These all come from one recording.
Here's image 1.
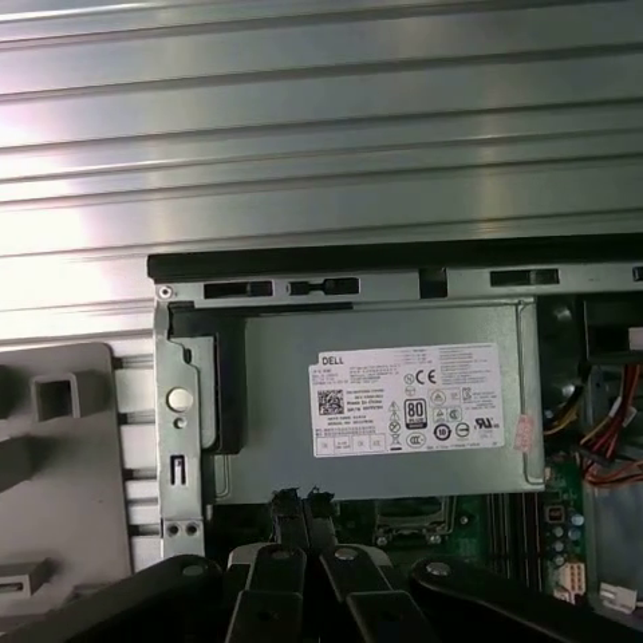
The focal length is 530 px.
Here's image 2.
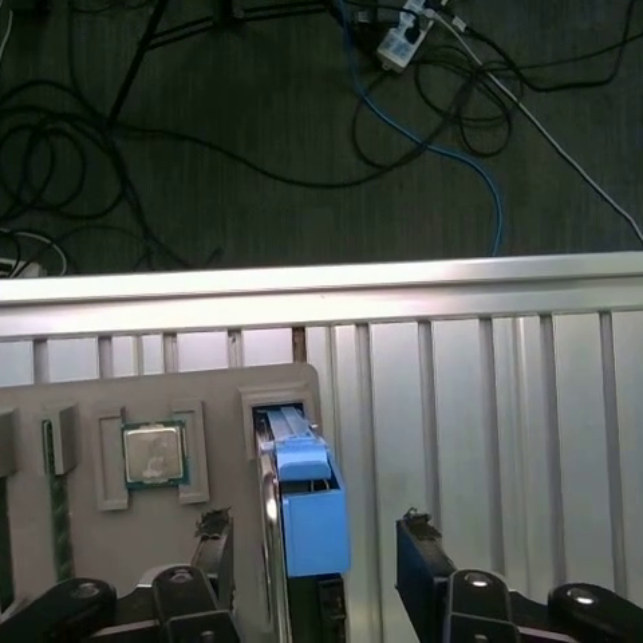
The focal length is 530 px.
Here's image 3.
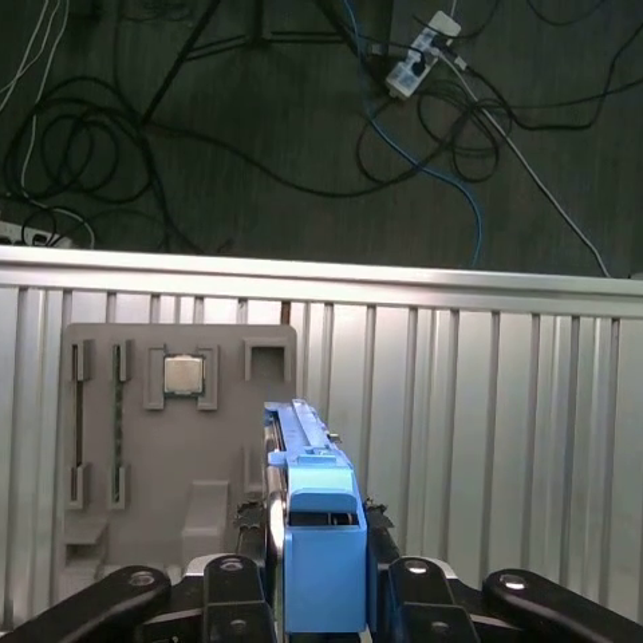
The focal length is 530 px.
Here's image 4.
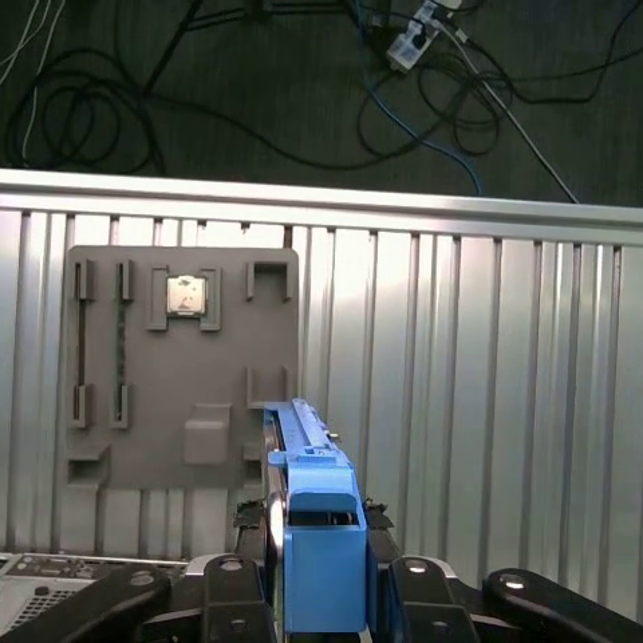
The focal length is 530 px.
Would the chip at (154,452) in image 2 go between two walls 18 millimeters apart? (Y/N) N
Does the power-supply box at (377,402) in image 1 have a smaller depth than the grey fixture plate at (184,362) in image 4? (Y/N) Y
